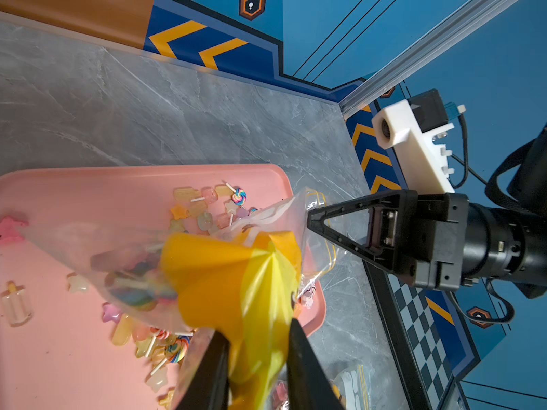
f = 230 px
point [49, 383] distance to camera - 7.2 inches
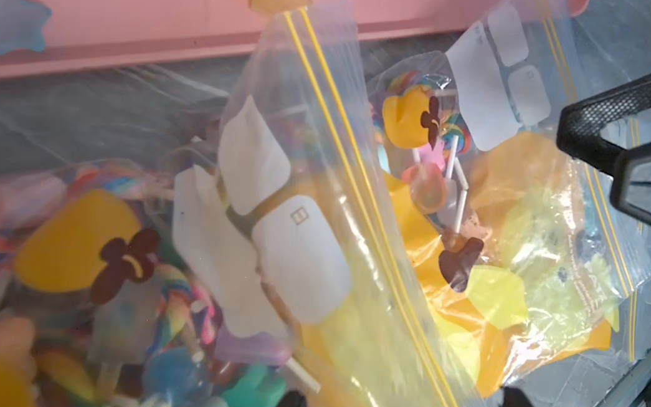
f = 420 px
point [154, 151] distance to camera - 6.8 inches
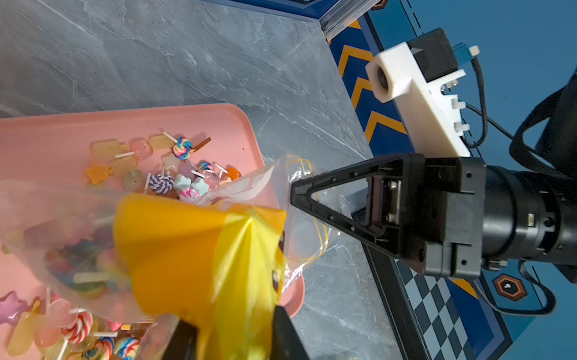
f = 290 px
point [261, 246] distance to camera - 3.2 inches
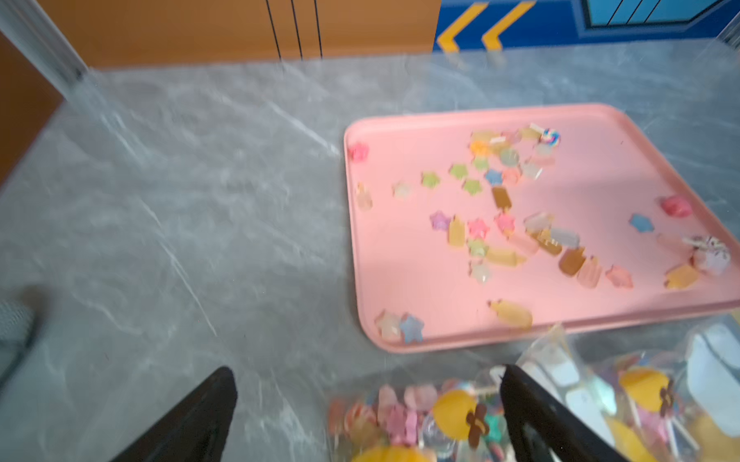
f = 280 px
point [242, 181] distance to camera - 12.6 inches
